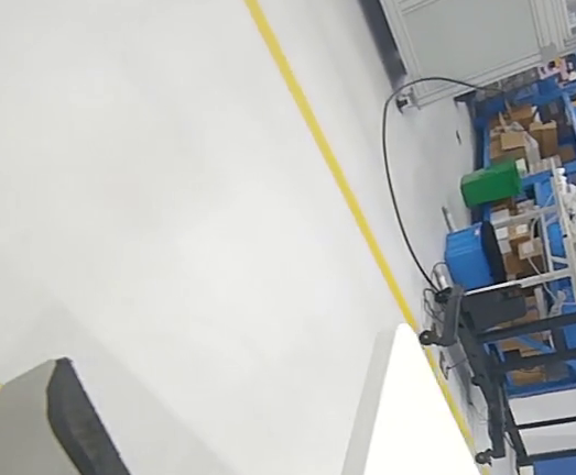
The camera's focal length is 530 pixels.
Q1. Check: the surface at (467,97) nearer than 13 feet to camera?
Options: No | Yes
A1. No

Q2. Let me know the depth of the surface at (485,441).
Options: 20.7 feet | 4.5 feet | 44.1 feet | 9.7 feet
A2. 9.7 feet

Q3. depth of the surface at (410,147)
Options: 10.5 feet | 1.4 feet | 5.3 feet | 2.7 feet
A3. 10.5 feet

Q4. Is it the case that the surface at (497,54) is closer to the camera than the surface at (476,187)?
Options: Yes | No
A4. Yes

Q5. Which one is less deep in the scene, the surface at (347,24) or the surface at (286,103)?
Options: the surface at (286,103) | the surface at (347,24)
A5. the surface at (286,103)

